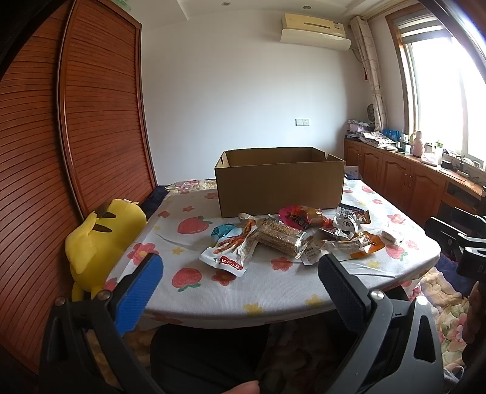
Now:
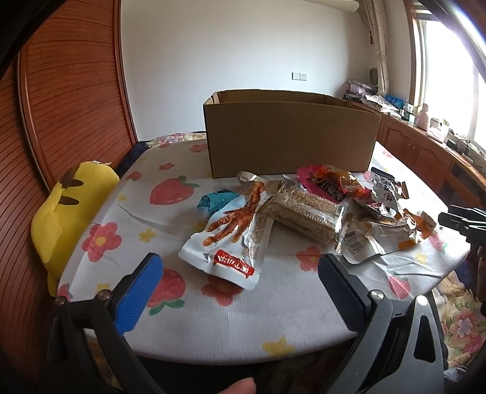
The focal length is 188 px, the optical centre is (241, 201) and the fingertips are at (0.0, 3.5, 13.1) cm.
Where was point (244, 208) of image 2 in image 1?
[240, 235]
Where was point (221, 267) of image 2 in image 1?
[224, 264]
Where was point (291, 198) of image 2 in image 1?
[269, 228]
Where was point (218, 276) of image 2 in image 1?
[222, 269]
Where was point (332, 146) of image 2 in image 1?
[306, 192]
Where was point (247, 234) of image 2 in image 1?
[240, 248]
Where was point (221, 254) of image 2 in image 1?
[224, 258]
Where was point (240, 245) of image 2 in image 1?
[235, 254]
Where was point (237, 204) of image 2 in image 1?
[236, 232]
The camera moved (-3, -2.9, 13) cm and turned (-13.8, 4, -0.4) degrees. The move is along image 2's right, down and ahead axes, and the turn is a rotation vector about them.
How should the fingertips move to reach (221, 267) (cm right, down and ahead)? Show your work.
In image 1: (224, 264)
Lens distortion: small
Without the rotation = (224, 264) rotated by (13.8, -4, 0.4) degrees = (211, 217)
Disparity in y = 217 − 267 = -50 px
Pixels from centre = 217 − 201 = 16 px
Depth = (focal length × move down − pixels from centre × move ahead) / disparity = (188 × (-2.9) − 16 × 13) / (-50) = (-545.2 − 208) / (-50) = -753.2 / (-50) = 15.1 cm
Right of the camera ≈ -1.7 cm
Down from the camera ≈ 5.6 cm
Offset = (right, down, depth) − fingertips = (-1.7, 5.6, 15.1) − (0.0, 3.5, 13.1) = (-1.7, 2.1, 2.0) cm
Between the fingers? no
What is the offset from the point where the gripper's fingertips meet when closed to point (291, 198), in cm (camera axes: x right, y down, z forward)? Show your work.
In image 1: (269, 228)
Lens distortion: small
Without the rotation = (269, 228) rotated by (13.8, -4, 0.4) degrees = (255, 183)
Disparity in x = 255 − 291 = -36 px
Pixels from centre = 255 − 241 = 14 px
Depth = (focal length × move right − pixels from centre × move ahead) / disparity = (188 × (-3) − 14 × 13) / (-36) = (-564 − 182) / (-36) = -746 / (-36) = 20.7 cm
Right of the camera ≈ 5.7 cm
Down from the camera ≈ -0.3 cm
Offset = (right, down, depth) − fingertips = (5.7, -0.3, 20.7) − (0.0, 3.5, 13.1) = (5.7, -3.8, 7.6) cm
Between the fingers? no
